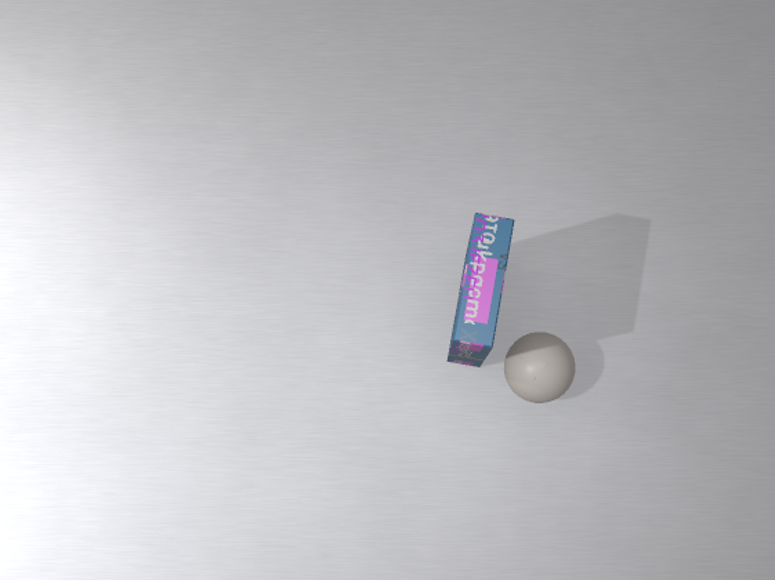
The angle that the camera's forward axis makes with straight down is 9 deg.
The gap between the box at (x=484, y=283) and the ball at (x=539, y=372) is 12 millimeters.
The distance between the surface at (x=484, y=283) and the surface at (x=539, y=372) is 94 millimeters.
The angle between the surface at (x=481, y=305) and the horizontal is 0 deg.
